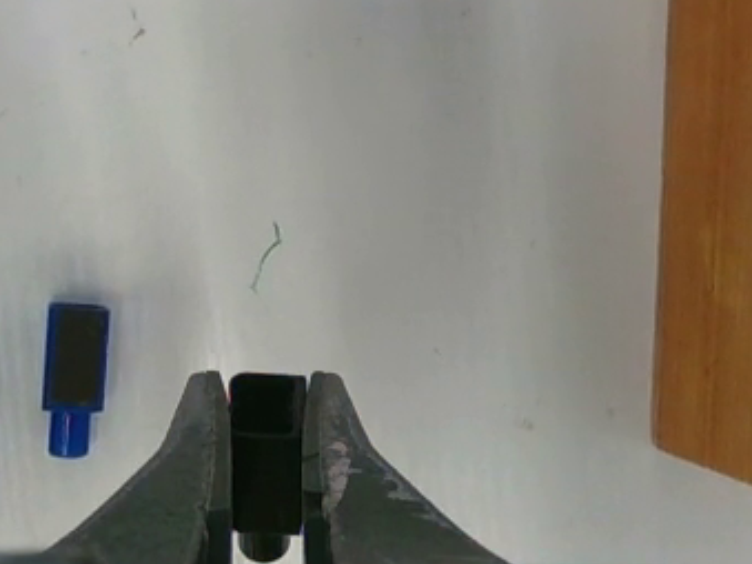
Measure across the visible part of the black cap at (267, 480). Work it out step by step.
Actual size ≈ 3.1 cm
Opposite edges: (267, 374), (267, 560)
Size in pixels = 560 - 374 = 186 px
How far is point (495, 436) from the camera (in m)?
0.226
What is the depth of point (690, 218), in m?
0.225
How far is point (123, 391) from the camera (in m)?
0.198
